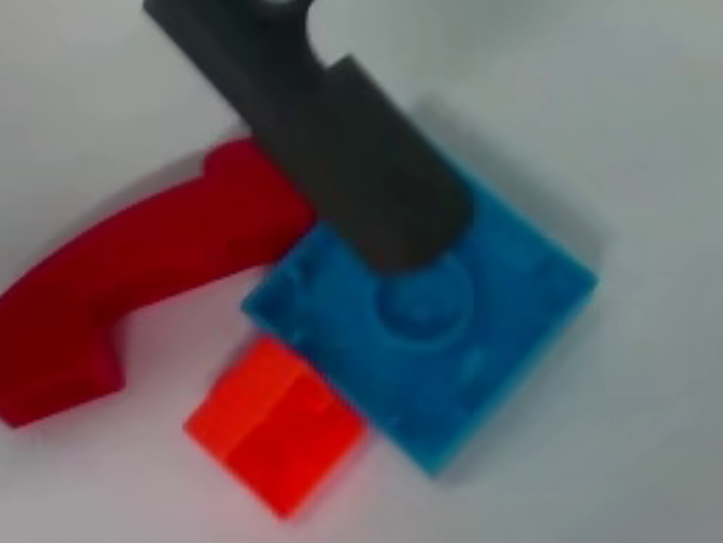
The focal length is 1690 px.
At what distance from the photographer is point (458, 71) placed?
22.8cm

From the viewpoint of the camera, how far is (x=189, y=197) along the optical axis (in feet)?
0.698

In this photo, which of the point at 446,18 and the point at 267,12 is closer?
the point at 267,12

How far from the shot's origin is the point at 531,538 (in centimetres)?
21.3

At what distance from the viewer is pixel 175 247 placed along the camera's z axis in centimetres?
21.1

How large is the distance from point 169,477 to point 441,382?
3.8 centimetres

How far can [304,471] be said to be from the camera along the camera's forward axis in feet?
0.690

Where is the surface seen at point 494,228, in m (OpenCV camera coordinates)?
(0.017, -0.005, 0.213)

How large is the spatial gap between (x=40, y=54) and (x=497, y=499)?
0.286ft

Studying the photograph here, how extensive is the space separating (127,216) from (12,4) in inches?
1.71

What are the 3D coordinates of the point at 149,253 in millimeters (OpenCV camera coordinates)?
(-26, -2, 211)

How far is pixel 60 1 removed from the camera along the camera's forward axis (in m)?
0.236

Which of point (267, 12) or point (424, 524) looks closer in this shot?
point (267, 12)

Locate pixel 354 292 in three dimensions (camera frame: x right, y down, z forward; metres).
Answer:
(-0.001, 0.003, 0.212)

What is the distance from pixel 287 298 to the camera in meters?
0.212

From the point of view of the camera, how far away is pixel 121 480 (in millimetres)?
219

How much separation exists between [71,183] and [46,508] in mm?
43

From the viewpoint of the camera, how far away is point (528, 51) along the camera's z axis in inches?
8.99

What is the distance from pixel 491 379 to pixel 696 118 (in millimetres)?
47
